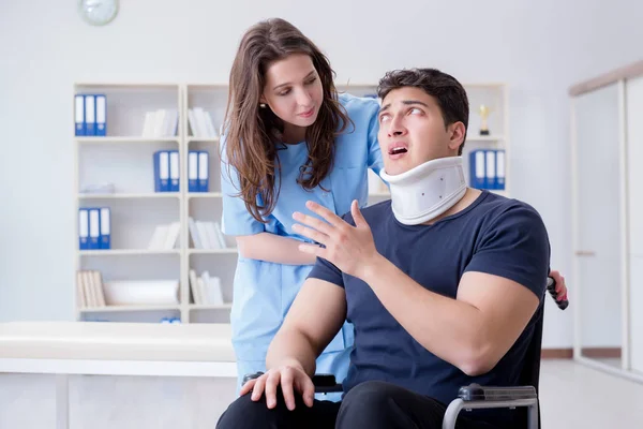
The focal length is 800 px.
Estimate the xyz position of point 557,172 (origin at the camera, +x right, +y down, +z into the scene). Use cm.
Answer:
(160, -29, 544)

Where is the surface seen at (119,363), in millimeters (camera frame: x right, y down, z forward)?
(-679, 499, 2703)

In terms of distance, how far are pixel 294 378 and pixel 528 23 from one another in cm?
448

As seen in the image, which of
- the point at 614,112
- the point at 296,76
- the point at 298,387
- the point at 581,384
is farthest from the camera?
the point at 614,112

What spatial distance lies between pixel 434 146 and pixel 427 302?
415mm

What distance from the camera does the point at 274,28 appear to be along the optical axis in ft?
6.02

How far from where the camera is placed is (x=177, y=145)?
17.1ft

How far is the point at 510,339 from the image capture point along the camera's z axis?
1382mm

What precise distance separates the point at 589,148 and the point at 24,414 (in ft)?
12.6

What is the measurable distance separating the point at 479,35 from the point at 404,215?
4.05 m

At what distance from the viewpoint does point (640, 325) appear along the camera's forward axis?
464 centimetres

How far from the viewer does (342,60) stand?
209 inches

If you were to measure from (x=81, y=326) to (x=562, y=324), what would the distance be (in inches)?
138

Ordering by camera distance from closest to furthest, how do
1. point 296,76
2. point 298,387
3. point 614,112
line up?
point 298,387 → point 296,76 → point 614,112

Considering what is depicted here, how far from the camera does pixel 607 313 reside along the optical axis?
5.48 meters

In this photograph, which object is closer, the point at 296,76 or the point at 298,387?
the point at 298,387

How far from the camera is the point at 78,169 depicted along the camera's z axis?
5156mm

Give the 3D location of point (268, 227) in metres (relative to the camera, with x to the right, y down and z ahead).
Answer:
(-0.14, 0.03, 2.05)

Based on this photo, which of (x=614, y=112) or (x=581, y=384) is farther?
(x=614, y=112)

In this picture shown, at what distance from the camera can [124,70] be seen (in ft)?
17.2

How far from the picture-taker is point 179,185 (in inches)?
198

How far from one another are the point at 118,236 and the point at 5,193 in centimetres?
78

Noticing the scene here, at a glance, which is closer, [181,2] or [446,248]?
[446,248]
